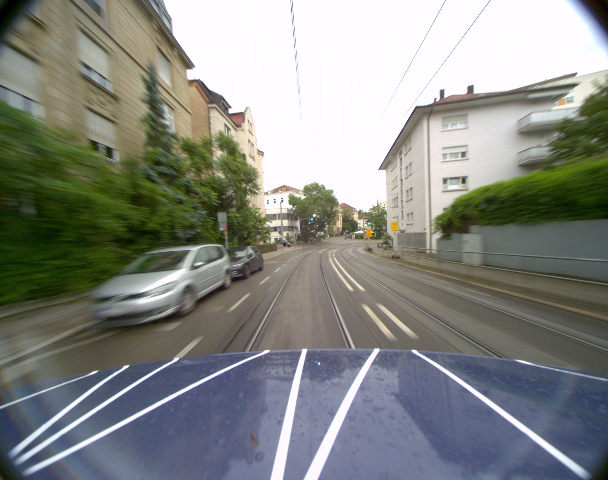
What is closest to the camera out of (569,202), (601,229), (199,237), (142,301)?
(142,301)

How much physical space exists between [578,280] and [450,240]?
636 cm

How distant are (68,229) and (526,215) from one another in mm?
15297

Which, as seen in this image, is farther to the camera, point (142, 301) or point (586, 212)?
point (586, 212)

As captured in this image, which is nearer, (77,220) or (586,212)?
(586,212)

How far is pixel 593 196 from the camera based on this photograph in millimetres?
5778

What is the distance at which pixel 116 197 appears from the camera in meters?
8.25

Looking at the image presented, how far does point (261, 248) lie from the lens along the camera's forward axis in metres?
26.1

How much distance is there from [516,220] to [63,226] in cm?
1476

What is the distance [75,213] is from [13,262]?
1.66 meters

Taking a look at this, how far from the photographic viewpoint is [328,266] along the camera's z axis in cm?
1391

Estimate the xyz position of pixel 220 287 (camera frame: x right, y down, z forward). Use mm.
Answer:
(-2706, 1432, 6822)

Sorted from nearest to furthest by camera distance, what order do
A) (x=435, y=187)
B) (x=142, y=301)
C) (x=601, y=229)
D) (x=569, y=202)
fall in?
(x=142, y=301), (x=601, y=229), (x=569, y=202), (x=435, y=187)

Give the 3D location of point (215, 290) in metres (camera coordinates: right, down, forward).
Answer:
(-2.73, 1.47, 6.48)

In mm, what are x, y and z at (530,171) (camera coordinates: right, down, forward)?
(19769, -6204, 18765)

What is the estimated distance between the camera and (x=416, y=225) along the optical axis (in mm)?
23244

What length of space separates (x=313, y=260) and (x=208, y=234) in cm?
830

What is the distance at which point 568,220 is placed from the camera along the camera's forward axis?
648 cm

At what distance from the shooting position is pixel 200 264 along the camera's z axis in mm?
7121

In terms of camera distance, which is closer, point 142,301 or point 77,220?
point 142,301

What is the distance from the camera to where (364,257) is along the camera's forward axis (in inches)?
766

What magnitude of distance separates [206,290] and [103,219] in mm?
4099

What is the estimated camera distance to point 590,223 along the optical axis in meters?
6.02
